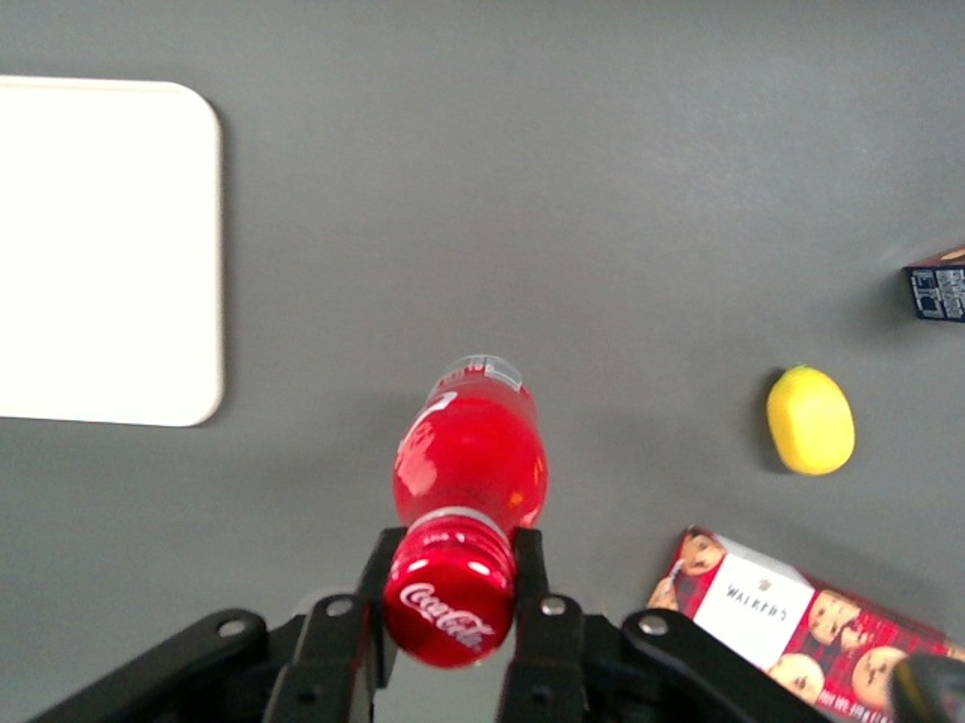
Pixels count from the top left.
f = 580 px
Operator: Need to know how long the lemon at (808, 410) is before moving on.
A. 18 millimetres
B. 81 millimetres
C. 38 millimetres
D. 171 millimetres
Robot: B.
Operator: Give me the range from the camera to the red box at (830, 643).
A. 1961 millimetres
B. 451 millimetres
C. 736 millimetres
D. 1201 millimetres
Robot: B.
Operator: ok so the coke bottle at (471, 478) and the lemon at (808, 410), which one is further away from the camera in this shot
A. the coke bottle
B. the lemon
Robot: B.
